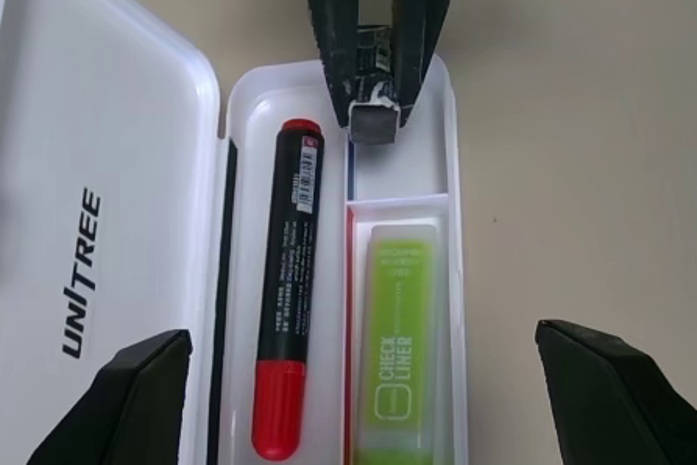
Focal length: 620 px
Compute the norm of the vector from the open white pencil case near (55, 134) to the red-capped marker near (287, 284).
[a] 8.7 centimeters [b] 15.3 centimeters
[a] 8.7 centimeters
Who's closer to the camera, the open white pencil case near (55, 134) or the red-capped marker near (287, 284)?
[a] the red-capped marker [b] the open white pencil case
[b] the open white pencil case
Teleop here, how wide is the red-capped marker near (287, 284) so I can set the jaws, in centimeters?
1.6 centimeters
